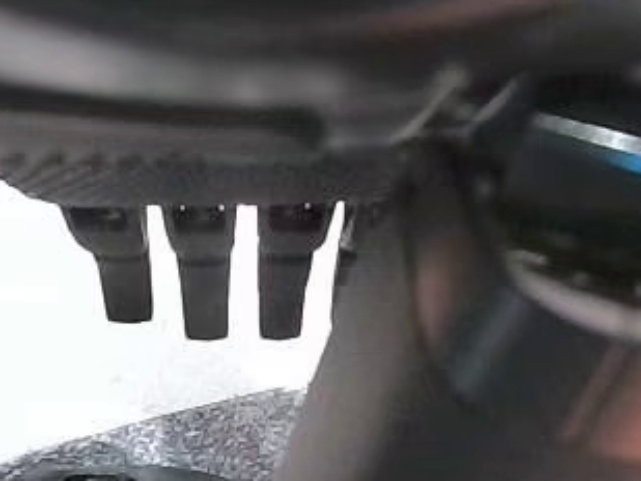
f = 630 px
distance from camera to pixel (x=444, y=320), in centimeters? I'd estimate 7.6 centimeters.
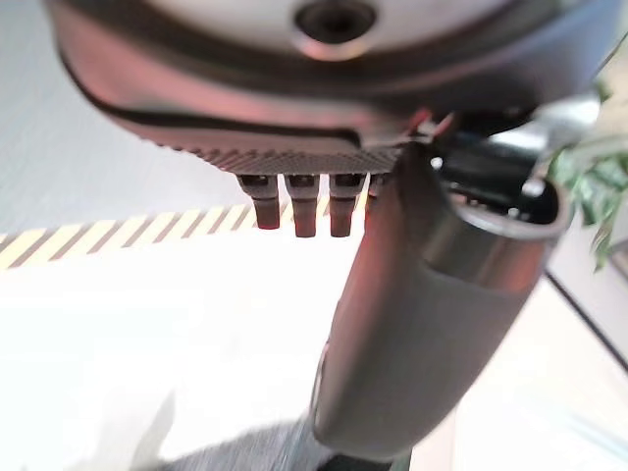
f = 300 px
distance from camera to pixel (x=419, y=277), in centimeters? I'd estimate 5.4 centimeters.
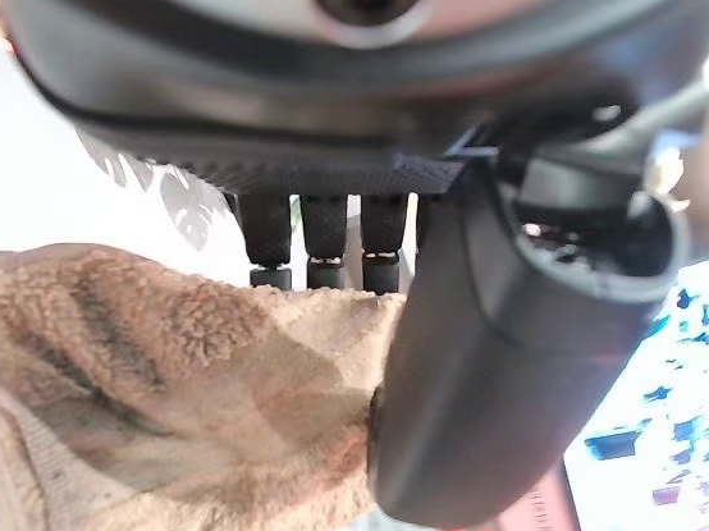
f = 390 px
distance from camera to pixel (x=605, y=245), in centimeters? I'd estimate 5.4 centimeters.
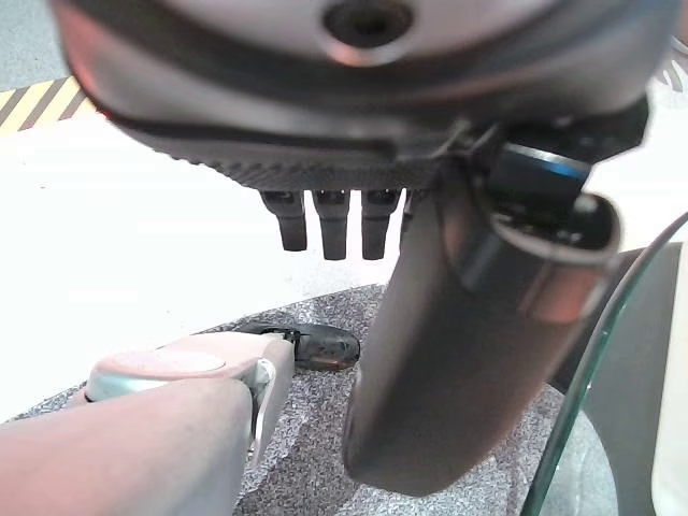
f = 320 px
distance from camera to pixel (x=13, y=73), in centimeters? I'd estimate 52.5 centimeters.
